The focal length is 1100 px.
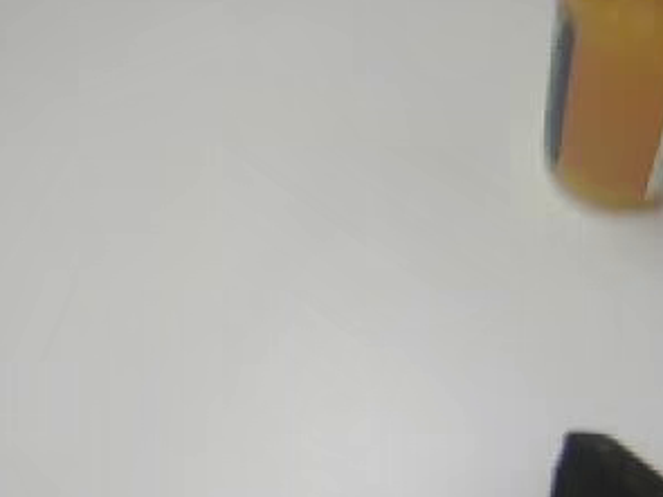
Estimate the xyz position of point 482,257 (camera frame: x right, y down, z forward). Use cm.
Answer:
(5.8, 0.3, 43.3)

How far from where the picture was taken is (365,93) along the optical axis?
18.76 inches

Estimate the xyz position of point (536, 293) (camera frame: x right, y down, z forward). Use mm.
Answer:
(77, 17, 429)

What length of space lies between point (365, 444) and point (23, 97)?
0.770ft

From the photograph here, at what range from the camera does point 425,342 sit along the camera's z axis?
422 mm

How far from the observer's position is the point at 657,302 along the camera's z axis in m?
0.420

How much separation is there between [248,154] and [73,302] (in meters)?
0.098

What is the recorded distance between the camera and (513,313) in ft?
1.385

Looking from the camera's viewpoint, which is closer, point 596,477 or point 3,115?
point 596,477

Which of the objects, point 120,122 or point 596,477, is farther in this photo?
point 120,122

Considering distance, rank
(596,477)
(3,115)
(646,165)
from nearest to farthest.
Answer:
(596,477) → (646,165) → (3,115)

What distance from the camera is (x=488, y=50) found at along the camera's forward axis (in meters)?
0.479

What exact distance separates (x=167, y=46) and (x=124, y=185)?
0.248 feet

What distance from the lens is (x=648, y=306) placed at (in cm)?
42.0

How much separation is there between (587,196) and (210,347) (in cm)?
15.8

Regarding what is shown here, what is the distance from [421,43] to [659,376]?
17.4cm

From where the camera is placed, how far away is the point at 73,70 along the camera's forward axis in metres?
0.511

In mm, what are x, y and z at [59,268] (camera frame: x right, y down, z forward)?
(-116, 9, 463)

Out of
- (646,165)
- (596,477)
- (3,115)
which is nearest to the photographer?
(596,477)

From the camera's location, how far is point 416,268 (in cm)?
43.6

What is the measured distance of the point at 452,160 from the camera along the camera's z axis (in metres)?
0.456

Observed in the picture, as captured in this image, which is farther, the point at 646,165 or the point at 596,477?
the point at 646,165

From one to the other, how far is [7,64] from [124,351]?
17.0cm
